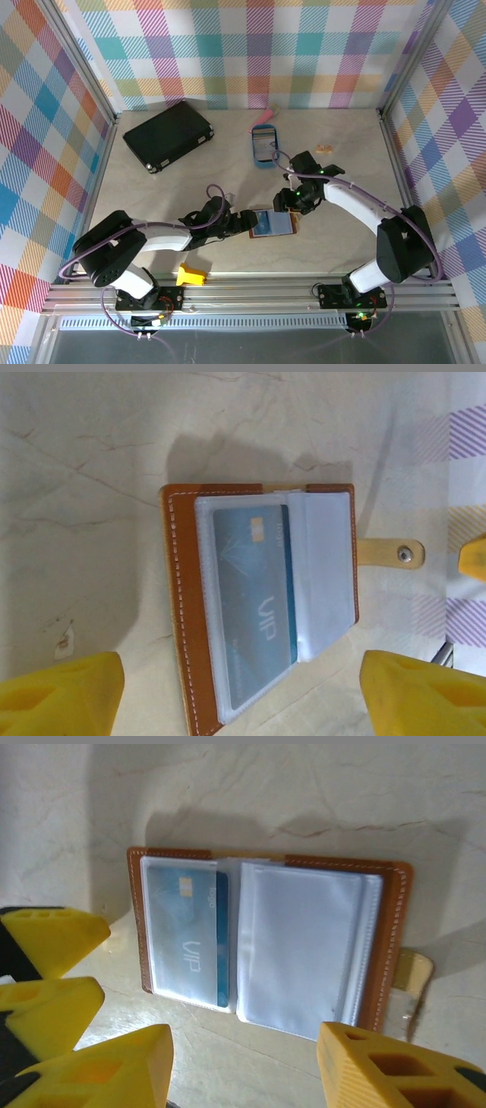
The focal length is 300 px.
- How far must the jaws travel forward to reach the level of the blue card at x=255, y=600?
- 4.4 cm.
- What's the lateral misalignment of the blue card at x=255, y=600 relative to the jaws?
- Looks like 0.7 cm right.
